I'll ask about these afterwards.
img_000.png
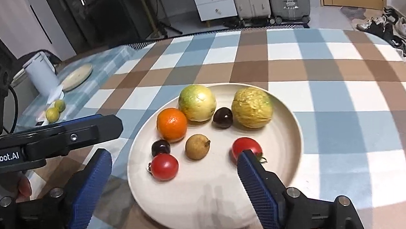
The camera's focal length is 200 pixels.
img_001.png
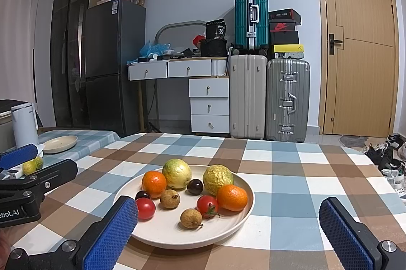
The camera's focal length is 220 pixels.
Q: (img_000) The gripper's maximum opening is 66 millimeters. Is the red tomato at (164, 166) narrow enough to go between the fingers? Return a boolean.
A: true
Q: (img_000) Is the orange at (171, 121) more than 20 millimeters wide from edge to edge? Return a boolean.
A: true
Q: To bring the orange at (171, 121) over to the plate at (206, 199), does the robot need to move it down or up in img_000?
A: down
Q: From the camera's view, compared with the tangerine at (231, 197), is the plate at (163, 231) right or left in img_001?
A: left
